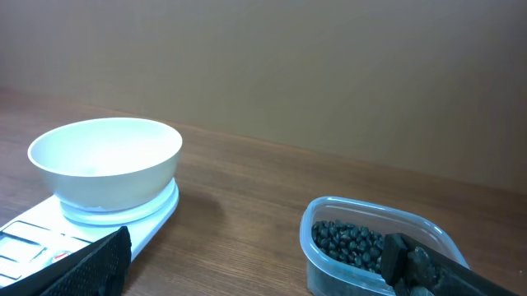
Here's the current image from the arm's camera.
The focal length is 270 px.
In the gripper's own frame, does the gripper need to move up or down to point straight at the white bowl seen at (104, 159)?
Down.
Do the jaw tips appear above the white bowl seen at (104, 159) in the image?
No.
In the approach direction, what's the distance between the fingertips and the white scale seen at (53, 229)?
About 15.8 cm.
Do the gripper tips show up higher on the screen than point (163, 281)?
Yes.
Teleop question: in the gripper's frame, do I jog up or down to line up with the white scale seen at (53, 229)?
Down.
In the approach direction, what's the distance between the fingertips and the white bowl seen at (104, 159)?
About 27.5 cm.
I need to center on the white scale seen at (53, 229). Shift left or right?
Left.
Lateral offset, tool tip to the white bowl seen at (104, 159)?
23.2 cm to the left.
